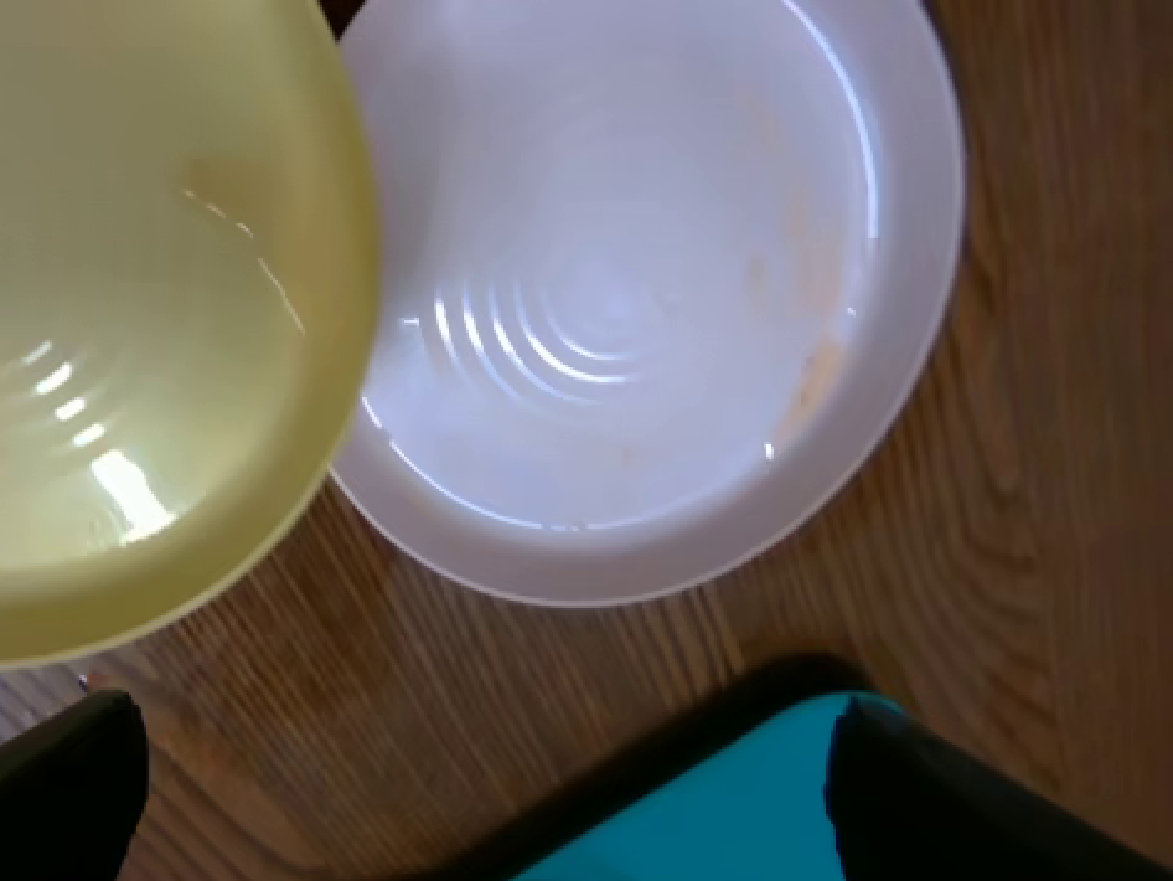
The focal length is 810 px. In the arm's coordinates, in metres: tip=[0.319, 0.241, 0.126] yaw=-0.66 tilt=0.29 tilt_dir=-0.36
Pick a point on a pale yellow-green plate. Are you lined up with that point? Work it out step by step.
Pale yellow-green plate: at (33, 251)
Going straight down, the gripper lands at: (358, 427)
Offset right in the picture ~ -0.068 m
Offset up in the picture ~ 0.041 m
Picture right, in the arm's axes = (cos(yaw), sin(yaw)) = (cos(-0.66), sin(-0.66)) = (0.790, -0.613)
Picture up, in the arm's axes = (-sin(yaw), cos(yaw)) = (0.613, 0.790)
Move = offset right * picture right + offset up * picture up = -0.068 * (0.790, -0.613) + 0.041 * (0.613, 0.790) = (-0.029, 0.074) m
New position = tip + move = (0.319, 0.241) + (-0.029, 0.074) = (0.290, 0.315) m
Length of the move = sqrt((-0.029)**2 + 0.074**2) = 0.079 m
Lined up (within 0.02 m)? 0.079 >= 0.02, so no
